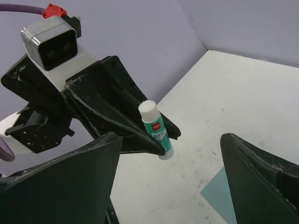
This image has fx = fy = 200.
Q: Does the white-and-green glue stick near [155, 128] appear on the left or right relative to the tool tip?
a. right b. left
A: b
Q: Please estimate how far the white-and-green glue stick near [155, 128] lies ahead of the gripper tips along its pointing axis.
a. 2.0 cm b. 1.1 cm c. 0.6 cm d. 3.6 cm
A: d
